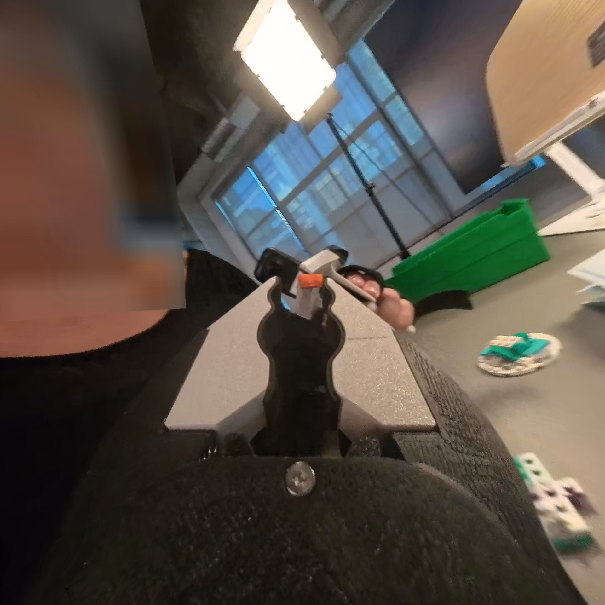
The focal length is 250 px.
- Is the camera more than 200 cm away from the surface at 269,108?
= No
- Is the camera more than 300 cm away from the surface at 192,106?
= No
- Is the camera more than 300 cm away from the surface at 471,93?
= No
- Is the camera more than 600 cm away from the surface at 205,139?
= No
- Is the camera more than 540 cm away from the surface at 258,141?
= No
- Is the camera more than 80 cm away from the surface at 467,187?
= Yes
